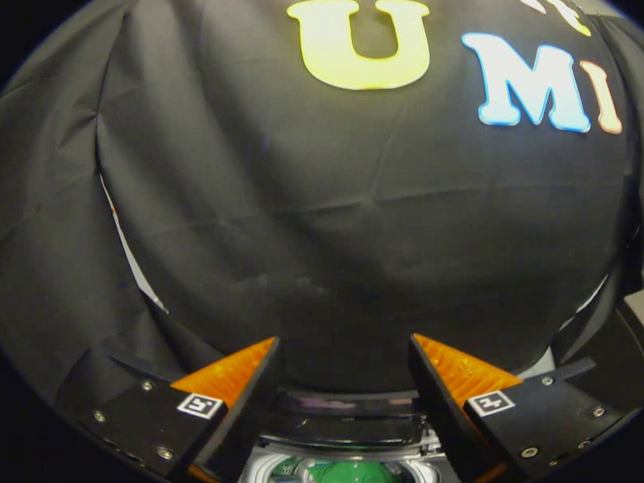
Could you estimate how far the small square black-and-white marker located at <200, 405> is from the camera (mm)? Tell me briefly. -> I'd estimate 71 millimetres.
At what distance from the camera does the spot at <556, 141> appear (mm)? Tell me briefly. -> 418 millimetres from the camera.
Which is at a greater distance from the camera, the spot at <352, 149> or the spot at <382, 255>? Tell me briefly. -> The spot at <382, 255> is more distant.
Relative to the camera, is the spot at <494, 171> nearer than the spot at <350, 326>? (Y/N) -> Y
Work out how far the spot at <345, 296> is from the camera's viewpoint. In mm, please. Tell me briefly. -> Maybe 652 millimetres.
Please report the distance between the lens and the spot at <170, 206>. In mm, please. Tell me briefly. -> Its depth is about 500 millimetres.
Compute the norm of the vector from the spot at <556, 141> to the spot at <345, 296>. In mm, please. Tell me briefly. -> ~740 millimetres
